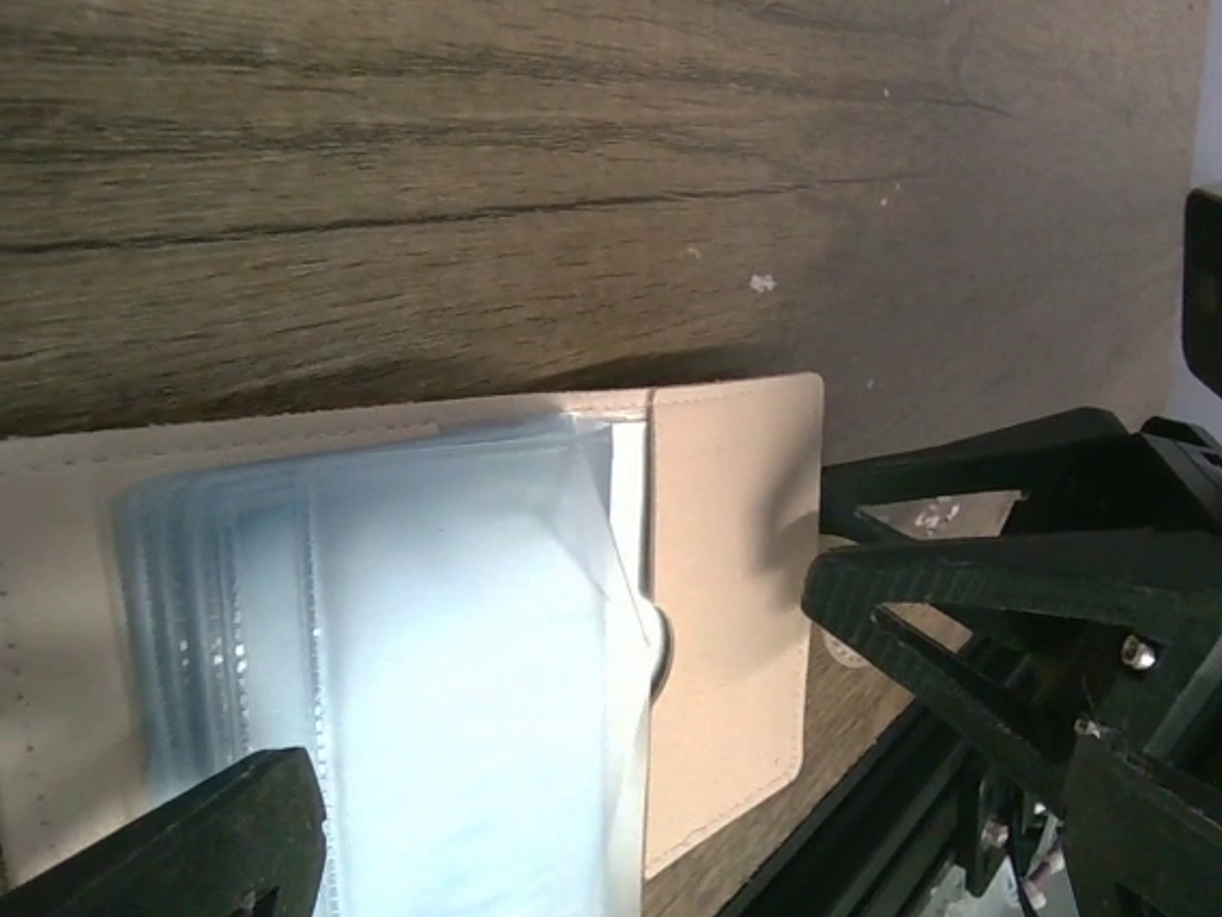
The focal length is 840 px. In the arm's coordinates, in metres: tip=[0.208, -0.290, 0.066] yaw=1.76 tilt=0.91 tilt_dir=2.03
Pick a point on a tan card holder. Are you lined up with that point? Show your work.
Tan card holder: pixel (733, 447)
Going straight down, the gripper lands at: (461, 690)
Gap right in the image ≈ 0.073 m
Gap up in the image ≈ 0.025 m
Image right, in the arm's axes = (cos(yaw), sin(yaw)) = (cos(1.76), sin(1.76)) = (-0.188, 0.982)
Image up, in the arm's axes = (-sin(yaw), cos(yaw)) = (-0.982, -0.188)
Move = gap right * image right + gap up * image up = 0.073 * (-0.188, 0.982) + 0.025 * (-0.982, -0.188) = (-0.038, 0.067) m
New position = tip + move = (0.208, -0.290) + (-0.038, 0.067) = (0.170, -0.223) m
Distance to move = sqrt((-0.038)^2 + 0.067^2) = 0.077 m
Lined up (within 0.02 m)? 0.077 >= 0.02, so no
